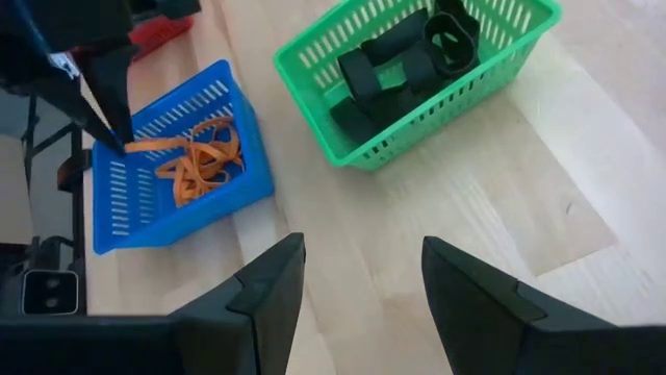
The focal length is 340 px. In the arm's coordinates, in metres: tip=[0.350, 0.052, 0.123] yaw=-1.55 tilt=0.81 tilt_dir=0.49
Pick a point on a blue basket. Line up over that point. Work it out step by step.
Blue basket: at (139, 191)
Where the gripper would land: (434, 278)
Error right in the picture ~ -0.258 m
Error up in the picture ~ 0.085 m
Picture right, in the arm's axes = (cos(yaw), sin(yaw)) = (cos(-1.55), sin(-1.55)) = (0.021, -1.000)
Picture up, in the arm's axes = (-sin(yaw), cos(yaw)) = (1.000, 0.021)
Move = error right * picture right + error up * picture up = -0.258 * (0.021, -1.000) + 0.085 * (1.000, 0.021) = (0.080, 0.260) m
Target = tip + move = (0.350, 0.052) + (0.080, 0.260) = (0.430, 0.312) m
Length of the move = sqrt(0.080**2 + 0.260**2) = 0.272 m
Lined up before moving (within 0.02 m)? 0.272 >= 0.02, so no
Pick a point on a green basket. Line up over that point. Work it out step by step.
Green basket: at (514, 20)
Where the gripper would land: (434, 278)
Error right in the picture ~ 0.070 m
Error up in the picture ~ 0.153 m
Picture right, in the arm's axes = (cos(yaw), sin(yaw)) = (cos(-1.55), sin(-1.55)) = (0.021, -1.000)
Picture up, in the arm's axes = (-sin(yaw), cos(yaw)) = (1.000, 0.021)
Move = error right * picture right + error up * picture up = 0.070 * (0.021, -1.000) + 0.153 * (1.000, 0.021) = (0.154, -0.067) m
Target = tip + move = (0.350, 0.052) + (0.154, -0.067) = (0.504, -0.015) m
Length of the move = sqrt(0.154**2 + (-0.067)**2) = 0.168 m
Lined up before moving (within 0.02 m)? 0.168 >= 0.02, so no
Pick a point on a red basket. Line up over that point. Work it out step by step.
Red basket: at (158, 30)
Where the gripper would land: (434, 278)
Error right in the picture ~ -0.276 m
Error up in the picture ~ 0.282 m
Picture right, in the arm's axes = (cos(yaw), sin(yaw)) = (cos(-1.55), sin(-1.55)) = (0.021, -1.000)
Picture up, in the arm's axes = (-sin(yaw), cos(yaw)) = (1.000, 0.021)
Move = error right * picture right + error up * picture up = -0.276 * (0.021, -1.000) + 0.282 * (1.000, 0.021) = (0.276, 0.282) m
Target = tip + move = (0.350, 0.052) + (0.276, 0.282) = (0.626, 0.334) m
Length of the move = sqrt(0.276**2 + 0.282**2) = 0.395 m
Lined up before moving (within 0.02 m)? 0.395 >= 0.02, so no
